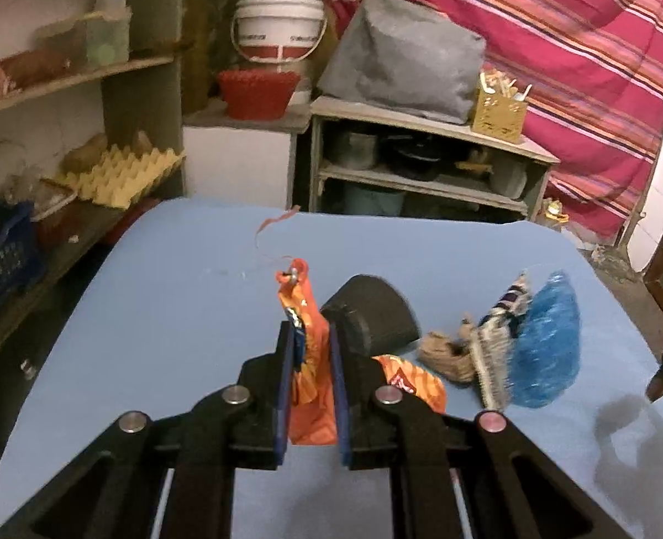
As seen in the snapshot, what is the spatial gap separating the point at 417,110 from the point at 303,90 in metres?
0.381

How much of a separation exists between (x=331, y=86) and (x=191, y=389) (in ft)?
3.365

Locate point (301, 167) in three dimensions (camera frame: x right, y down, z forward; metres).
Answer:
(-0.087, -0.303, 0.982)

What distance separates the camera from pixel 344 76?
965 millimetres

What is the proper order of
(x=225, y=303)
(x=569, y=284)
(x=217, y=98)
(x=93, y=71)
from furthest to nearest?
(x=217, y=98)
(x=93, y=71)
(x=225, y=303)
(x=569, y=284)

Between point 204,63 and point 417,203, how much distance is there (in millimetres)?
869

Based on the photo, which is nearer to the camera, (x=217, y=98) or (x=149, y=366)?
(x=149, y=366)

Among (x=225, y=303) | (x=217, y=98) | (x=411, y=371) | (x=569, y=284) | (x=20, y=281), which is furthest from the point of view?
(x=217, y=98)

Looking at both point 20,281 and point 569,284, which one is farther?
point 20,281

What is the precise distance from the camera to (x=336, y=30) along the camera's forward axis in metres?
0.996

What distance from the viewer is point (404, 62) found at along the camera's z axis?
833mm

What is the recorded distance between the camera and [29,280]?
383mm

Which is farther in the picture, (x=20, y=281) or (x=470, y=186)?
(x=470, y=186)

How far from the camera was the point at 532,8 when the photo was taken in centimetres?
83.0

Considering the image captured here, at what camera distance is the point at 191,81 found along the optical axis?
0.818m

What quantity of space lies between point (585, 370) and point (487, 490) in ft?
1.180

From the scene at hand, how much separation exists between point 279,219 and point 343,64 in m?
0.763

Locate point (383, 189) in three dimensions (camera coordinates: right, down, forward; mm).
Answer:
(180, -269, 1130)

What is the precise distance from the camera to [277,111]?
841 millimetres

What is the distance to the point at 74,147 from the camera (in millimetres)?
658

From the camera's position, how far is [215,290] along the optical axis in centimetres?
34.5

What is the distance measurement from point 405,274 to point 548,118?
1.240 metres

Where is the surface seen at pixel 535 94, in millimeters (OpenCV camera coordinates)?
(833, -673, 1051)
